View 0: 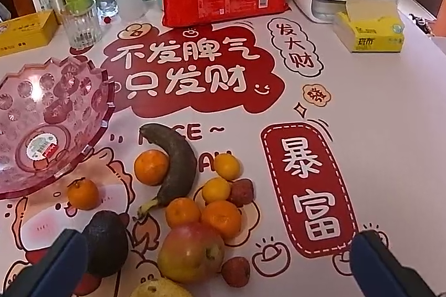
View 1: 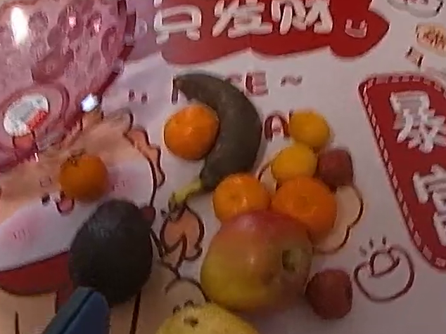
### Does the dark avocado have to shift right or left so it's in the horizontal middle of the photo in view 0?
Right

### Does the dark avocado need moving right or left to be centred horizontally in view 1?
Right

